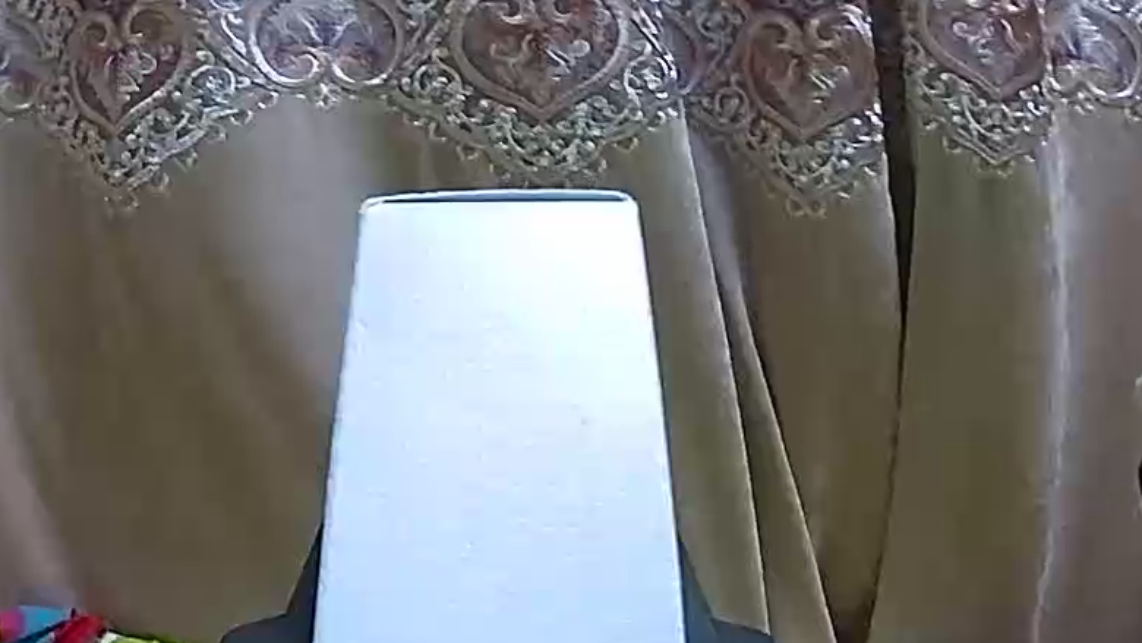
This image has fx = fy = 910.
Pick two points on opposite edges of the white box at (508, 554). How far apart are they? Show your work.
True size ~ 3.6 cm
Edges: (323, 556), (677, 553)
Apparent size = sqrt((677 - 323)**2 + (556 - 553)**2) = 354 px
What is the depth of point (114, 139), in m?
0.593
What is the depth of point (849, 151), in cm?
59.9
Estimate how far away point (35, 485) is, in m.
0.675
